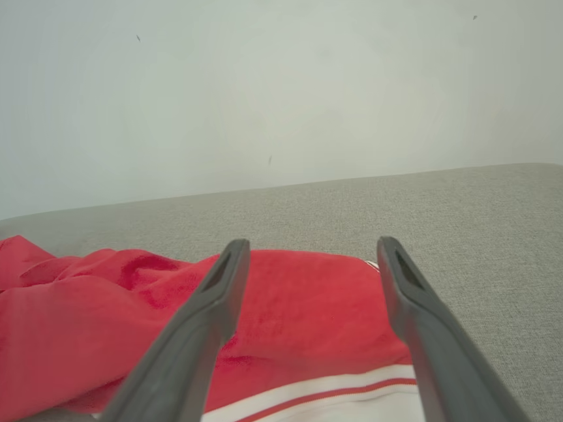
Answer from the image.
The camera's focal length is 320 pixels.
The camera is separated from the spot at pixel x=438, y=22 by 0.511 m.
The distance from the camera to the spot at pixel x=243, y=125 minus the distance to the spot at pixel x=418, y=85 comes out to 0.088 m.
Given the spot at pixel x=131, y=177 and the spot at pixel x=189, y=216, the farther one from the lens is the spot at pixel x=131, y=177.
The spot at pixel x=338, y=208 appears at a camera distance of 0.378 m.
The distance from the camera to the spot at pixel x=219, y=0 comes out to 0.565 m.
